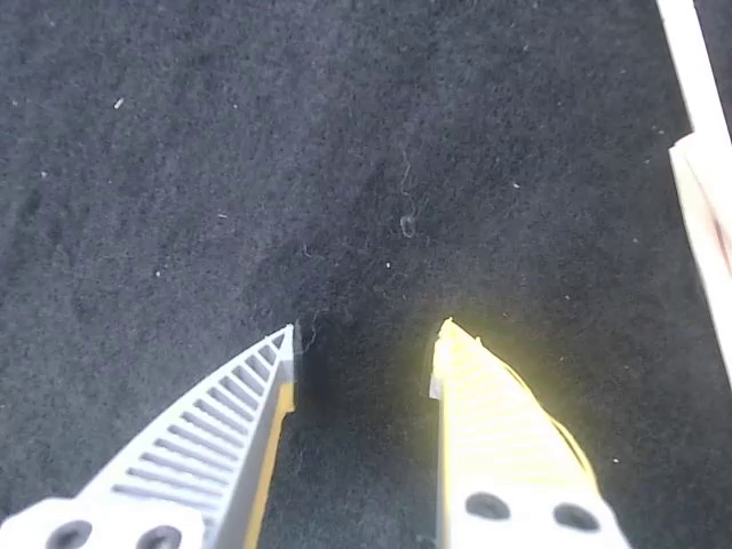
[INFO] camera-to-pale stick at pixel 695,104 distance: 128 mm
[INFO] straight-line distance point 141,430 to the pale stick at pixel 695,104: 168 mm
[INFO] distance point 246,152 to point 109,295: 55 mm
